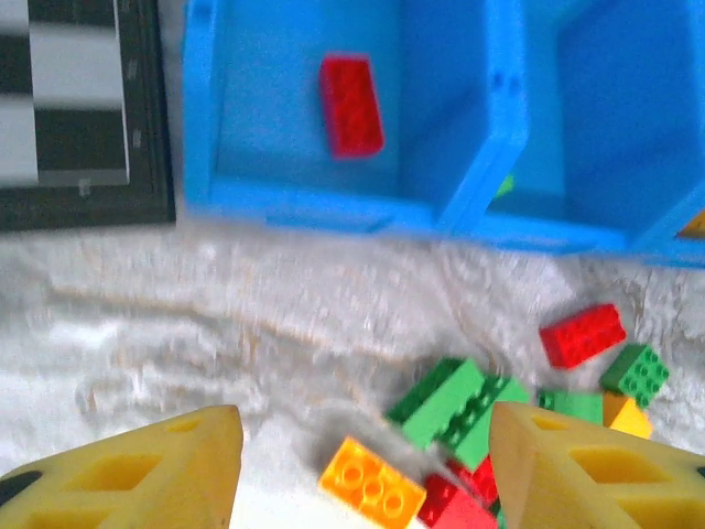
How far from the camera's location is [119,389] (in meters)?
0.24

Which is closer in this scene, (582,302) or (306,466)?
(306,466)

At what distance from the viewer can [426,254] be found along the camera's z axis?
31.7 cm

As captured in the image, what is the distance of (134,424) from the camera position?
0.797ft

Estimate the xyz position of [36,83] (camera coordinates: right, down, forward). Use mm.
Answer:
(-163, -92, 217)

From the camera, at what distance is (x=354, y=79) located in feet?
0.95

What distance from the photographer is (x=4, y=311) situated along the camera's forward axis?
0.23 m

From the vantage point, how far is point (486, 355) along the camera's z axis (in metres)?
0.32

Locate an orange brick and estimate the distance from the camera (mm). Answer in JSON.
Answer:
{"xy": [373, 482], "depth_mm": 259}

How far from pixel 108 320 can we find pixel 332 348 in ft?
0.44

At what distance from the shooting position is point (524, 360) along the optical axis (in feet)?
1.08

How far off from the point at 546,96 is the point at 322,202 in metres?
0.25

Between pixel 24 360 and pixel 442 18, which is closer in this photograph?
pixel 24 360

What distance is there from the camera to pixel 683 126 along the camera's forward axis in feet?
0.91

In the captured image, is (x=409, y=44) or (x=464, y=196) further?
(x=409, y=44)

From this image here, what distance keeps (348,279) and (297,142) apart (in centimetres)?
9.9

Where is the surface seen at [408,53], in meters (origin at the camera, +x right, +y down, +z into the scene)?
(0.038, -0.159, 0.324)

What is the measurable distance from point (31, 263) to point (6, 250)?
1.4 centimetres
